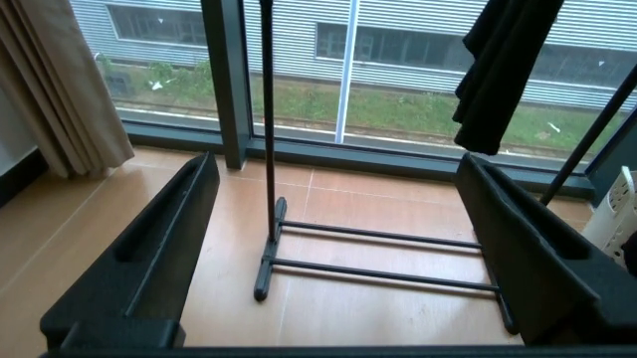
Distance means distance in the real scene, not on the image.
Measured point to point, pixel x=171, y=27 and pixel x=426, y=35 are 3.3 feet apart.
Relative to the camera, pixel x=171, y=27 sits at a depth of 4.2 feet.
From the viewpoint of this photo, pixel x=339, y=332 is 2.7 feet away.
